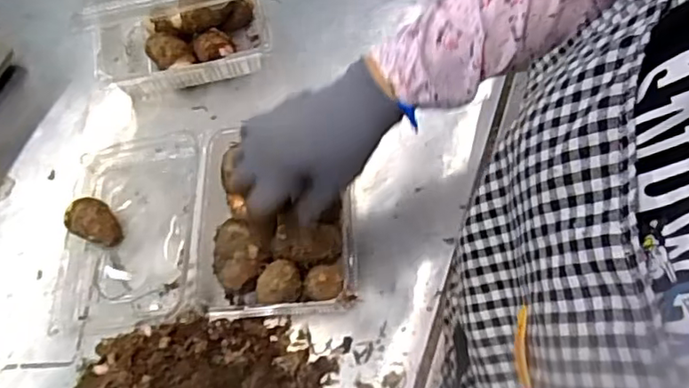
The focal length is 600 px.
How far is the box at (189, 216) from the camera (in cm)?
52.7
